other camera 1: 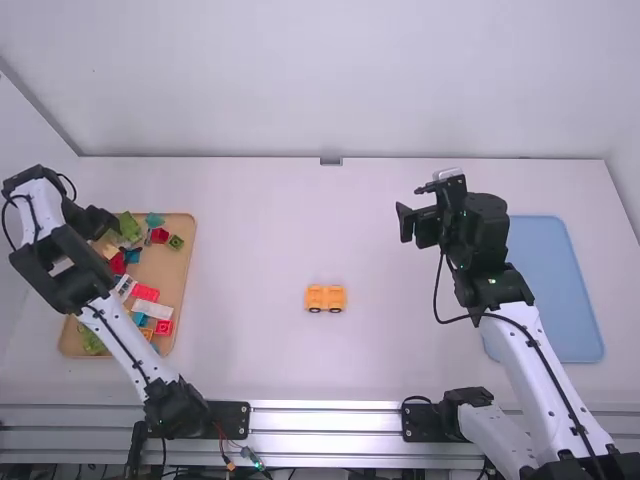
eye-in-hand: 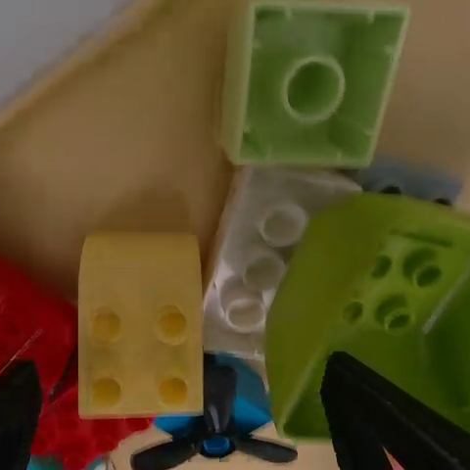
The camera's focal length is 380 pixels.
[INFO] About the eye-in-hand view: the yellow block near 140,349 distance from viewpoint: 101 millimetres
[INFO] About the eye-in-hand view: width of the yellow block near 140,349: 33 millimetres
